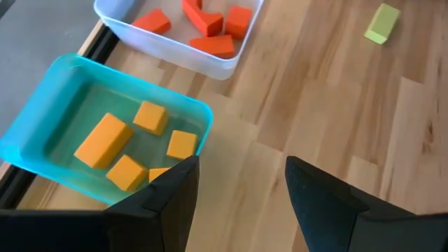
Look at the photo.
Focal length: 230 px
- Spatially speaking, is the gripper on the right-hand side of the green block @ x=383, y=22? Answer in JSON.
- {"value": false}
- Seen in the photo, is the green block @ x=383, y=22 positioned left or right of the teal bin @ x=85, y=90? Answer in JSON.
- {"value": "right"}
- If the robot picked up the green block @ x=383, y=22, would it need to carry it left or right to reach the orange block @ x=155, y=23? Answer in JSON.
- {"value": "left"}
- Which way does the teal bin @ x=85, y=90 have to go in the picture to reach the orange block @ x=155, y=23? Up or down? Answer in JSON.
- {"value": "up"}
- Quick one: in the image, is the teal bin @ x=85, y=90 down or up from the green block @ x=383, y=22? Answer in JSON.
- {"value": "down"}
